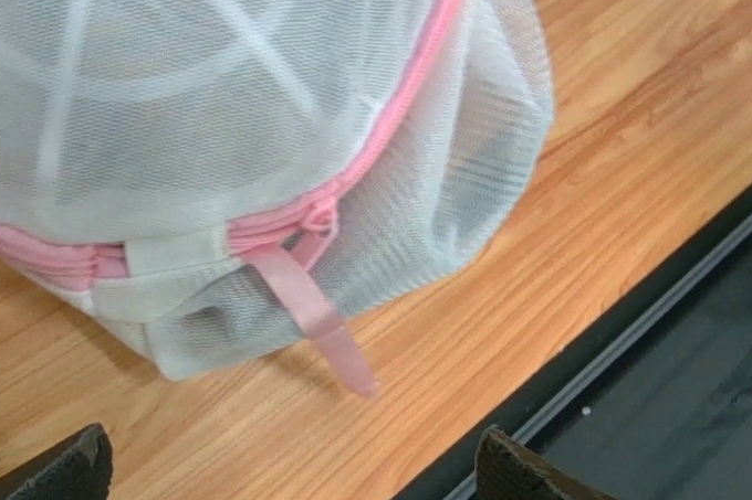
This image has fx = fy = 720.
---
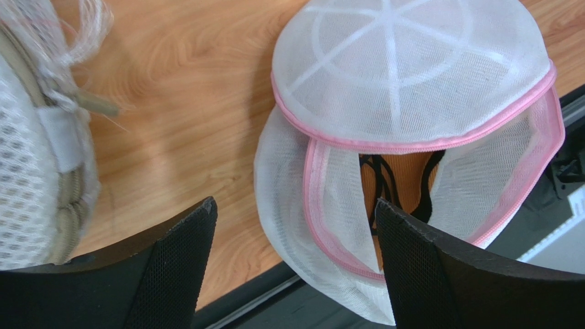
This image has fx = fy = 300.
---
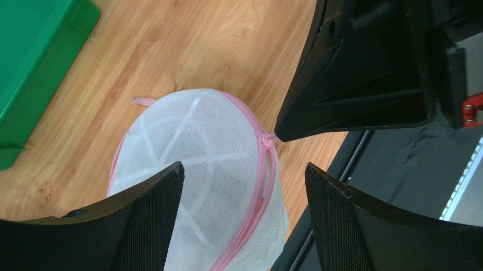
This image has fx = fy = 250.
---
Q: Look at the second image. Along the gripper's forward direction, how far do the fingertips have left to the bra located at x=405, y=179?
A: About 7.3 cm, forward only.
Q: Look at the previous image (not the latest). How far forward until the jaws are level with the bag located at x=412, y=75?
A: That'd be 5.7 cm.
